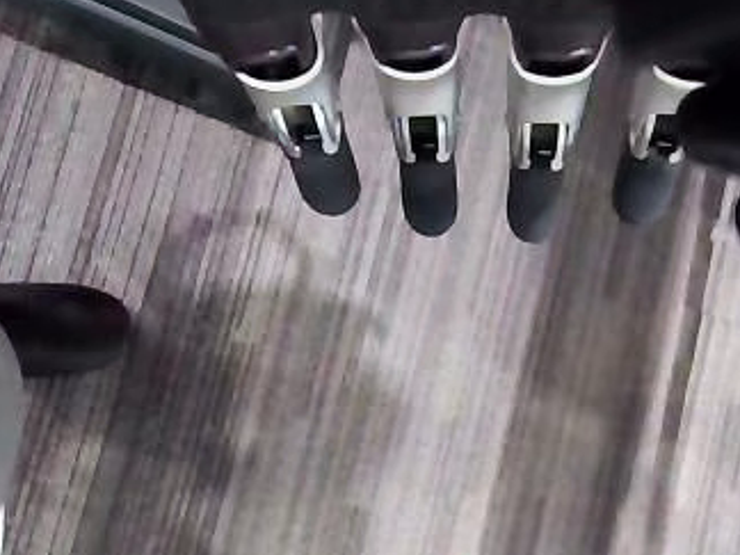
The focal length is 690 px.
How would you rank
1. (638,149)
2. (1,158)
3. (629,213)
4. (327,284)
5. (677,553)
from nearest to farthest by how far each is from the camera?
(638,149) → (629,213) → (1,158) → (327,284) → (677,553)

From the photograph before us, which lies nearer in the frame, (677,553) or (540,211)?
(540,211)

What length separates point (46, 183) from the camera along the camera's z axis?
0.561m

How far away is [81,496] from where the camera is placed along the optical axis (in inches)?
21.41

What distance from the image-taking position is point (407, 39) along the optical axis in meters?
0.115

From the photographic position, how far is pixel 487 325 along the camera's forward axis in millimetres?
655

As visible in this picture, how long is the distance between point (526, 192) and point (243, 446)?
0.459 metres

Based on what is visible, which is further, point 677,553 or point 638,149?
point 677,553

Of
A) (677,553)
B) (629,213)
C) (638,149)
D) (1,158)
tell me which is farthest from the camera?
(677,553)

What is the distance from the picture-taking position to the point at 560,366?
675 mm

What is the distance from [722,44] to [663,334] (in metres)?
0.722

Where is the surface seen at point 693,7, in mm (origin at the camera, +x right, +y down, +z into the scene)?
(28, -23, 60)

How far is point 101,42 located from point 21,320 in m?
0.212

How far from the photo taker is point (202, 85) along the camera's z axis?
0.599m

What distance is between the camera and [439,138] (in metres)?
0.154

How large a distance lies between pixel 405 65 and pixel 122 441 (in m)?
0.494

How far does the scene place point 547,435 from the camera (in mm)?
662

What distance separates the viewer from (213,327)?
23.02 inches

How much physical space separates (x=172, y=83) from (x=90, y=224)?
0.405 feet

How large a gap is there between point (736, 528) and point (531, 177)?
2.480ft

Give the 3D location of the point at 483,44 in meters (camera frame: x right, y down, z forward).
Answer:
(0.110, -0.214, 0.682)

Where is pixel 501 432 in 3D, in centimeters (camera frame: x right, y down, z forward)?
(12.7, 14.9, 64.8)

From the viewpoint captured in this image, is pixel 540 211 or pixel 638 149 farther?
pixel 540 211
